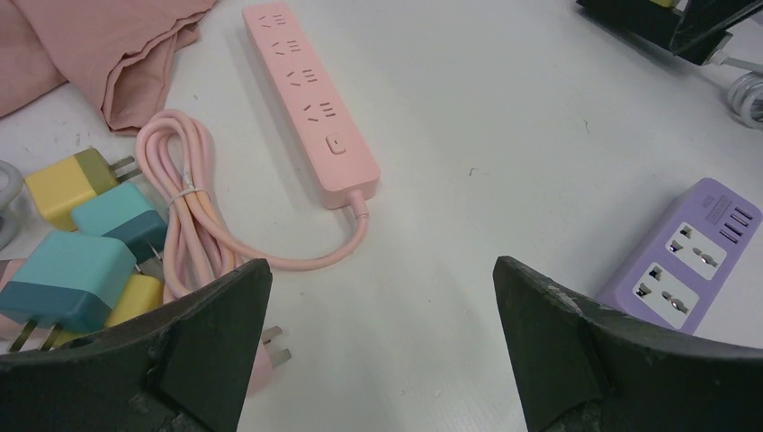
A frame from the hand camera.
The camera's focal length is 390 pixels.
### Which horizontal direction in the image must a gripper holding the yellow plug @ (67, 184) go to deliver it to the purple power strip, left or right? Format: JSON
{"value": "right"}

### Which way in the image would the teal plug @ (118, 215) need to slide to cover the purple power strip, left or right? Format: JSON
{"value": "right"}

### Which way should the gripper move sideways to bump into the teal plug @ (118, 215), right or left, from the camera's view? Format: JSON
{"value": "left"}

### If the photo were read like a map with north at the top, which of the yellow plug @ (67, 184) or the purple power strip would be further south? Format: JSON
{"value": "the purple power strip"}

